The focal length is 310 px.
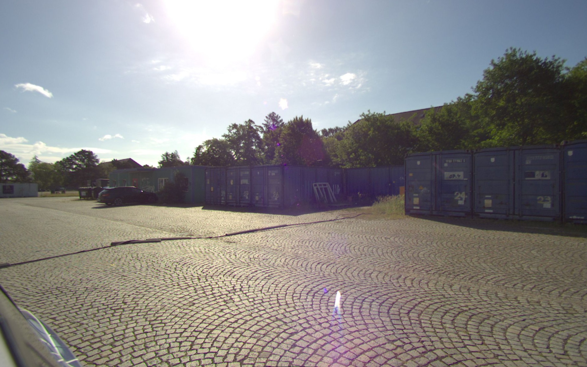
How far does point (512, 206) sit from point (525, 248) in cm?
470

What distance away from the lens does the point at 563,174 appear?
979 cm

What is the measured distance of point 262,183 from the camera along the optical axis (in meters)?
18.5

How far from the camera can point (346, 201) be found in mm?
21510

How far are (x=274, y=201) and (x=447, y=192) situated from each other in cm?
923

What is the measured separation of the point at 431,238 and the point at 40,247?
1010 centimetres

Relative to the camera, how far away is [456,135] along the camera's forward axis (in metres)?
30.2

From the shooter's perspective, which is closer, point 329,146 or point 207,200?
point 207,200

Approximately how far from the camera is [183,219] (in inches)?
564

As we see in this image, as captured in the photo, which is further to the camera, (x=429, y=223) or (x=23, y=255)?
(x=429, y=223)

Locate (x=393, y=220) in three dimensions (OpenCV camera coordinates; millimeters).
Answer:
(4054, 1436, 11806)

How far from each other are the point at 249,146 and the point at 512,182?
45.9 metres

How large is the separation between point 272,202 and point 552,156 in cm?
1266

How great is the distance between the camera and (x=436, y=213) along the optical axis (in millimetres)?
12225

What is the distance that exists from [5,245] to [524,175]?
16.0 metres

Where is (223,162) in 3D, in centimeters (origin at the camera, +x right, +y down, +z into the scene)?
(-1187, -357, 5562)

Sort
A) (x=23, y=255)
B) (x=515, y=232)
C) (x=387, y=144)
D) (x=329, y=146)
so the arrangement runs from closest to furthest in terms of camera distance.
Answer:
(x=23, y=255), (x=515, y=232), (x=387, y=144), (x=329, y=146)

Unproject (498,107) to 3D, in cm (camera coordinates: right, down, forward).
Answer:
(2030, -704, 2960)

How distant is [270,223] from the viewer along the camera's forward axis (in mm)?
12077

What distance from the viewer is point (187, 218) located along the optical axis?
14.5 meters

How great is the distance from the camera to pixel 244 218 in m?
13.9

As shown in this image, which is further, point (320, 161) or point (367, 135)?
point (320, 161)

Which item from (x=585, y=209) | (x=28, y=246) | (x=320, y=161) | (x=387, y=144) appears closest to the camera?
(x=28, y=246)
